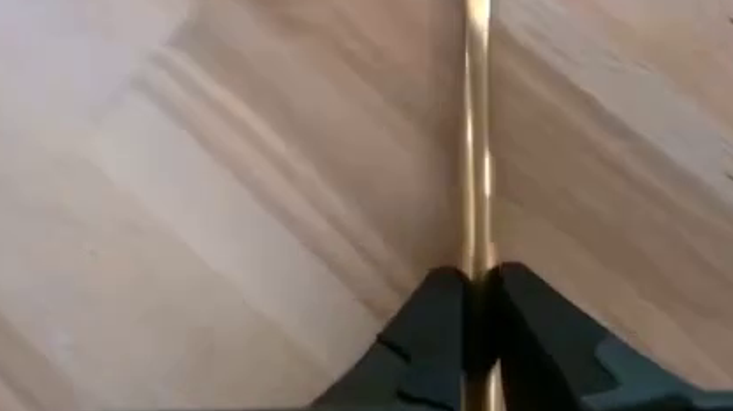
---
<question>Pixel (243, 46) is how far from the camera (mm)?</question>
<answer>111mm.</answer>
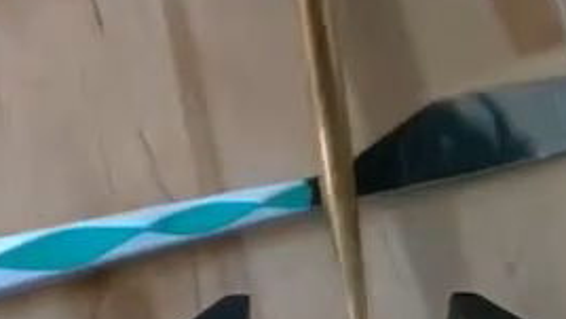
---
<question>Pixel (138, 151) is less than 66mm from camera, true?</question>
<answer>No.</answer>
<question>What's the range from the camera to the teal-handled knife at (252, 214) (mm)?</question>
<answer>140mm.</answer>
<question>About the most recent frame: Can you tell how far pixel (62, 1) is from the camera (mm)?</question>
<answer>174mm.</answer>
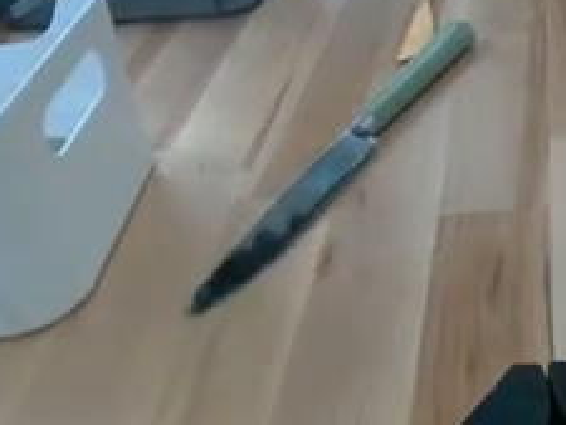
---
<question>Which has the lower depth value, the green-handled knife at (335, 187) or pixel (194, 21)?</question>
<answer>The green-handled knife at (335, 187).</answer>
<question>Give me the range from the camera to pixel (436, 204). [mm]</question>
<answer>312mm.</answer>
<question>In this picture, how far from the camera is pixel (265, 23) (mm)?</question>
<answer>493mm.</answer>
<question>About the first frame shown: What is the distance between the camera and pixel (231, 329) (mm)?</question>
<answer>108mm.</answer>
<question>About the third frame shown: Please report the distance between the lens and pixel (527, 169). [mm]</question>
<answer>315mm.</answer>
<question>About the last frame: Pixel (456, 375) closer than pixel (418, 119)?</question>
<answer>Yes.</answer>
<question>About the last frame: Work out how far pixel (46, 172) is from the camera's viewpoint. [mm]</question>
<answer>303mm.</answer>
